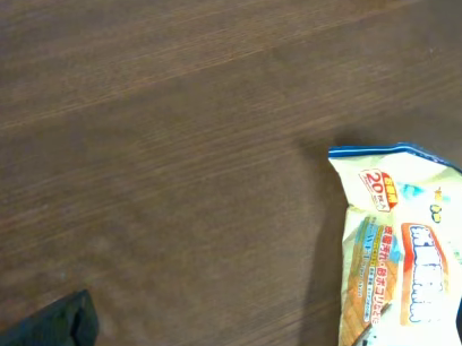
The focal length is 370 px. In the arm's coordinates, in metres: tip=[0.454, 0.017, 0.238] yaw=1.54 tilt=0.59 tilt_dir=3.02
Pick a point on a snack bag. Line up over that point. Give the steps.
Snack bag: at (409, 269)
Going straight down, the gripper lands at: (262, 249)
Offset right in the image ≈ 0.117 m
Offset up in the image ≈ -0.012 m
Image right, in the arm's axes = (cos(yaw), sin(yaw)) = (cos(1.54), sin(1.54)) = (0.031, 1.000)
Image up, in the arm's axes = (-sin(yaw), cos(yaw)) = (-1.000, 0.031)
Move = offset right × image right + offset up × image up = 0.117 × (0.031, 1.000) + (-0.012) × (-1.000, 0.031) = (0.016, 0.117) m
New position = tip + move = (0.454, 0.017) + (0.016, 0.117) = (0.470, 0.134) m
Distance to move = √(0.016² + 0.117²) = 0.118 m
Already lined up (within 0.02 m)? 0.118 ≥ 0.02, so no
